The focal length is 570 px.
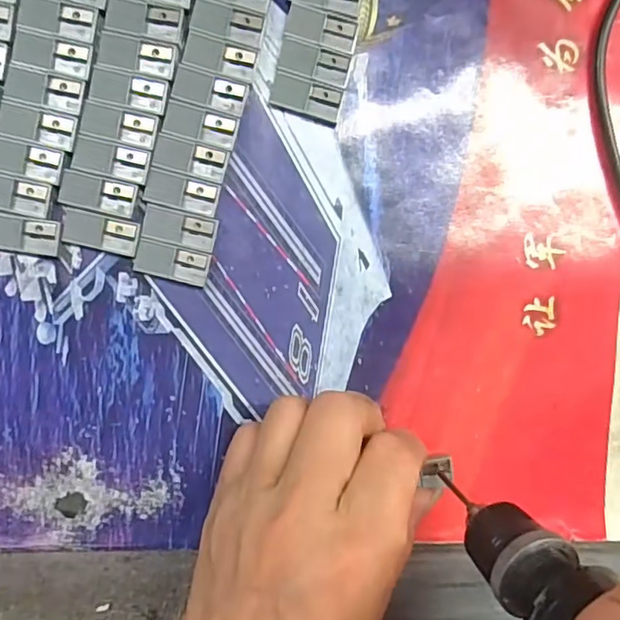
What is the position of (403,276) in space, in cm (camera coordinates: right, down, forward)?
(3.9, -1.4, 23.9)

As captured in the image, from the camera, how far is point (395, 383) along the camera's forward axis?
24.4 cm

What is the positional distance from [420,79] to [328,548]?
0.599ft

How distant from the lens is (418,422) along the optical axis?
9.65 inches

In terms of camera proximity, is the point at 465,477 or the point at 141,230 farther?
the point at 465,477

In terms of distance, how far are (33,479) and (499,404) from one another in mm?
194

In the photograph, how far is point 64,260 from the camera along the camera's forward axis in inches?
8.69

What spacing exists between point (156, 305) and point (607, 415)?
202 millimetres

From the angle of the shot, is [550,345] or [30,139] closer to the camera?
[30,139]

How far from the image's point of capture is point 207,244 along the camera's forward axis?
0.225 meters

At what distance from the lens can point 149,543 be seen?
229 millimetres

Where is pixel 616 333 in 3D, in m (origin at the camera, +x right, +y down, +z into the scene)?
(0.137, 0.010, 0.255)

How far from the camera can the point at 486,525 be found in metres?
0.190

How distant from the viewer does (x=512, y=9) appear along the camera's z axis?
0.238 meters

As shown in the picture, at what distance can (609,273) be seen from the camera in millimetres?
252

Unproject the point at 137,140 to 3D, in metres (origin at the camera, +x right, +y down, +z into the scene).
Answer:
(-0.066, -0.065, 0.219)

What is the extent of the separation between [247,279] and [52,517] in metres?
0.121

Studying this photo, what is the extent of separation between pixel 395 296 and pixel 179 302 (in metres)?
0.089

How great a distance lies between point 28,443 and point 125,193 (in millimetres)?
104

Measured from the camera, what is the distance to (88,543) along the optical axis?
0.227 metres
